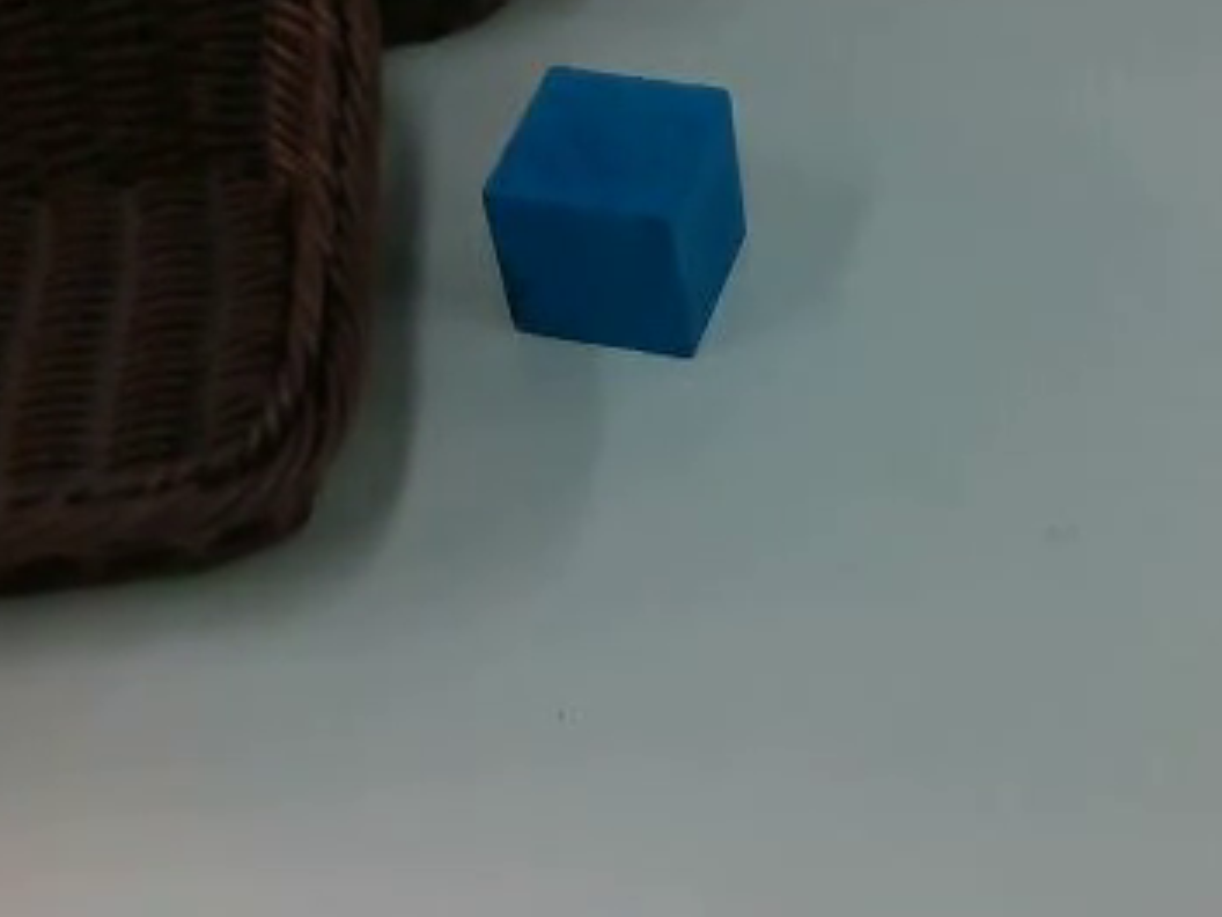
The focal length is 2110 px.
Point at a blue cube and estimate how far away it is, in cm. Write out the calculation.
Pixel: (612, 192)
Edge pixels: (598, 342), (634, 77)
Size in the image = √((634 − 598)² + (342 − 77)²) = 267 px
True size ≈ 6.7 cm
Depth = focal length × true size / size in the image = 2110 × 6.7 / 267 = 52.9 cm
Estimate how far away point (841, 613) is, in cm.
48.3
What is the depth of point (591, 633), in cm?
48.4
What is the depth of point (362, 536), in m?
0.507
